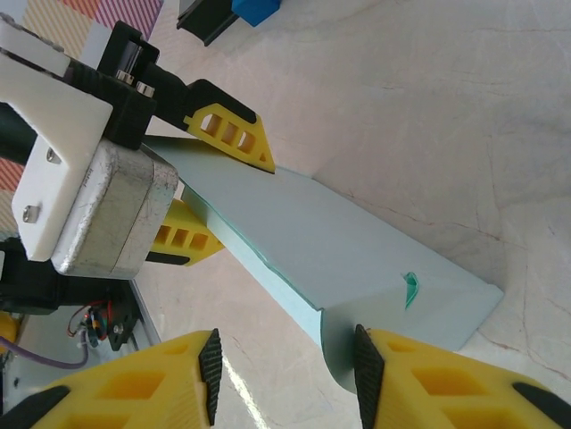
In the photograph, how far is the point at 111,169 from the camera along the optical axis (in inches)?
3.77

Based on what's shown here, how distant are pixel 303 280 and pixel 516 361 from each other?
0.136m

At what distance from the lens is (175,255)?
0.184m

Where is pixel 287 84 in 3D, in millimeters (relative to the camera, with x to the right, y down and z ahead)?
(6, -121, 323)

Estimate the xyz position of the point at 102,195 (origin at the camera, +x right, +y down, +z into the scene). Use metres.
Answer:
(-0.050, -0.006, 0.097)

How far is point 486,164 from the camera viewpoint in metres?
0.194

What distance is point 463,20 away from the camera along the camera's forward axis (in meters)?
0.219

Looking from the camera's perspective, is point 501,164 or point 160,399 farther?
point 501,164

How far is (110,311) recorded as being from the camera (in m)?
0.479

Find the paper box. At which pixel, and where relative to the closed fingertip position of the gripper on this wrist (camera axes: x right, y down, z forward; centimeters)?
(357, 259), offset (2.7, -1.9, 3.8)

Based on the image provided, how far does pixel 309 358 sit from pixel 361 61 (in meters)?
0.226

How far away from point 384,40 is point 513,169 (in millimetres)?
136

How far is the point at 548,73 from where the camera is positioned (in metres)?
0.181

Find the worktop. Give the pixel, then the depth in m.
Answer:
(428,117), 0.223 m

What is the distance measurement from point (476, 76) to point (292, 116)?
15.0cm

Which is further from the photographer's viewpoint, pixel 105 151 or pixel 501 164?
pixel 501 164

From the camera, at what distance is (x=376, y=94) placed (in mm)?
254

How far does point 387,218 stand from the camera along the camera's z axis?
0.754 ft

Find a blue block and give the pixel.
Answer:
(254, 9)

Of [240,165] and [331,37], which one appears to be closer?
[240,165]
